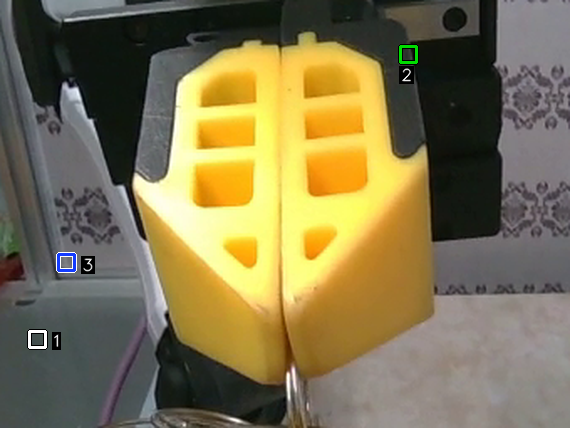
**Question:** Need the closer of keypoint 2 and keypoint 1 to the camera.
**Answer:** keypoint 2

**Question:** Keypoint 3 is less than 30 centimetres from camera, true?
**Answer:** Nope

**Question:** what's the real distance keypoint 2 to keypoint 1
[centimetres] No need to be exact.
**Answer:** 63

